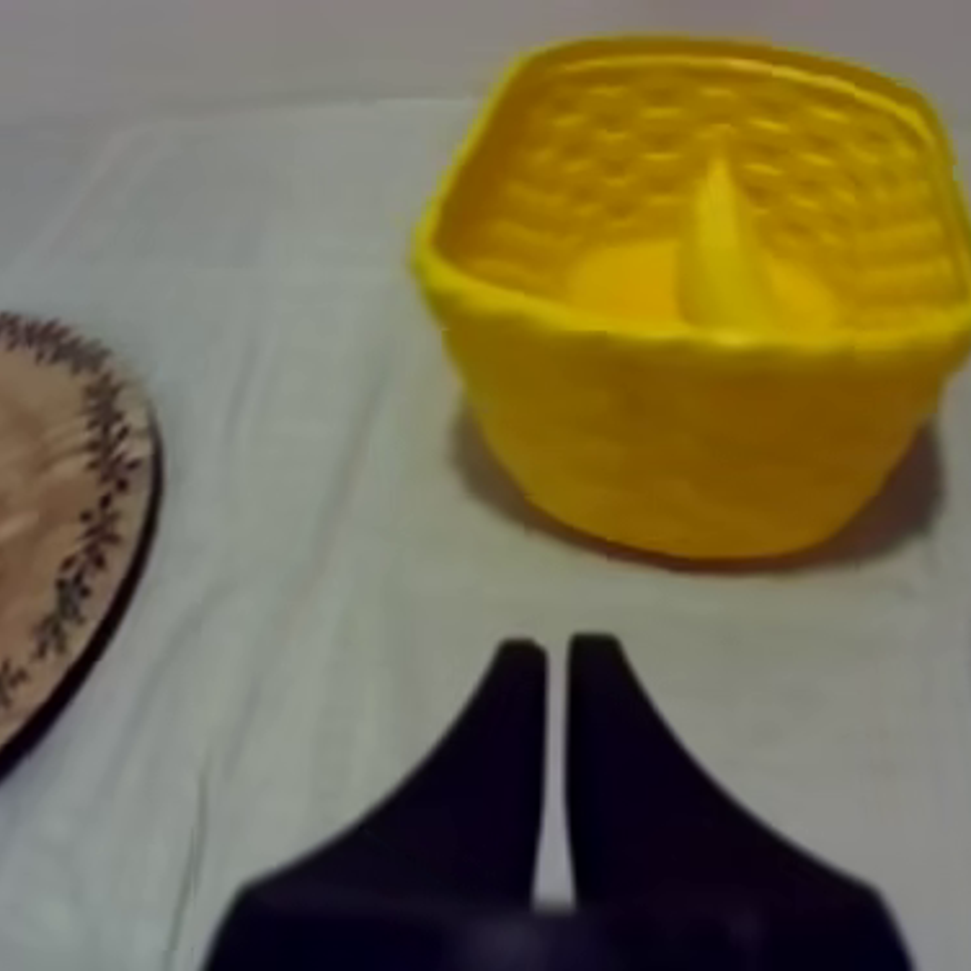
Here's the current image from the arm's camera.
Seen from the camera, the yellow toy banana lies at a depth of 0.429 meters.
